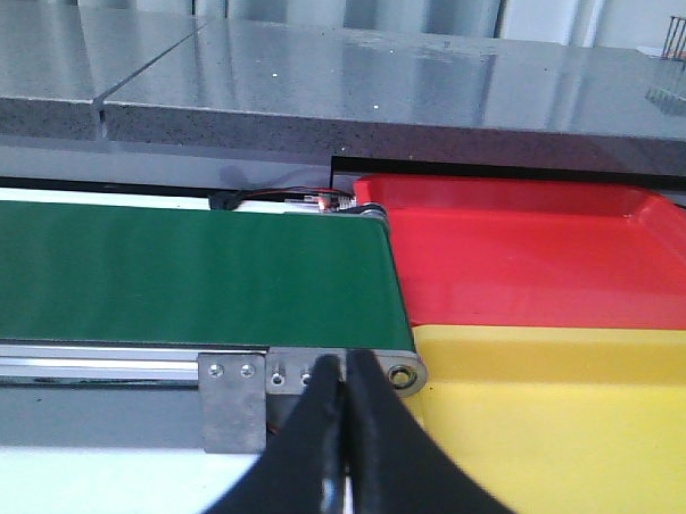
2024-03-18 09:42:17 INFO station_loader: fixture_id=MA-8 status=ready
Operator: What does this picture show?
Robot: A dark gripper points towards a green panel with metal fittings, beside red and yellow tray-like objects, with grey slabs behind.
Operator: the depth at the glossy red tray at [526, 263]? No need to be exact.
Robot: That's 20in.
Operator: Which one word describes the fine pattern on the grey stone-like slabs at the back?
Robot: Speckled
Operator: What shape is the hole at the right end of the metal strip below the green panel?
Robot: The hole is round.
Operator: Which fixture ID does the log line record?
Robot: Fixture ID MA-8
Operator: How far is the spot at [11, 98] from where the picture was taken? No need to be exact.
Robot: It's 21in away.
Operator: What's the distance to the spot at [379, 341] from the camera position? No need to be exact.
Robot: Maybe 12in.
